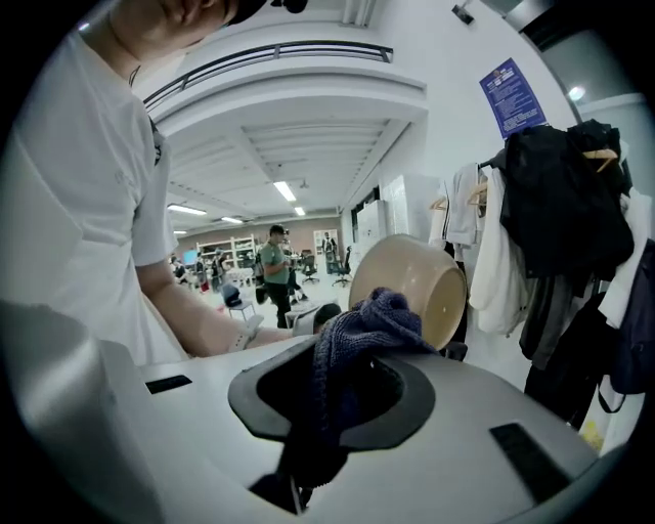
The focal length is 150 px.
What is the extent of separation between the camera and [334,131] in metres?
1.772

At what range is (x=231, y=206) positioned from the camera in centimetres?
378.3

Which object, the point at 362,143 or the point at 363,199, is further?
the point at 363,199

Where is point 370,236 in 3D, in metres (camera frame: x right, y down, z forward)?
(0.450, -0.292, 1.871)

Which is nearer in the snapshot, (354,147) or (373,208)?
(373,208)

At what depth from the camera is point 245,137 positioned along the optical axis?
1.568 m

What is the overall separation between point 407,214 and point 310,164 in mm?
2272

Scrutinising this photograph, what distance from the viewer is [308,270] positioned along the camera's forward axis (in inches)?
177.21

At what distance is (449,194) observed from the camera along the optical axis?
28.97 inches

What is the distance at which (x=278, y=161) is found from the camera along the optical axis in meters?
2.349

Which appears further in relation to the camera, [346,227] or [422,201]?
[346,227]

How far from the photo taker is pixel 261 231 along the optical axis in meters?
4.545

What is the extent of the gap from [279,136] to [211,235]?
4419 mm

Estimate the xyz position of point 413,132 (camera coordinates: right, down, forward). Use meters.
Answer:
(0.853, -1.377, 1.273)

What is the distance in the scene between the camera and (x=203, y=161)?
176.6 centimetres

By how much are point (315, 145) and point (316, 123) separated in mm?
513

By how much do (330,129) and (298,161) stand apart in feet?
3.086
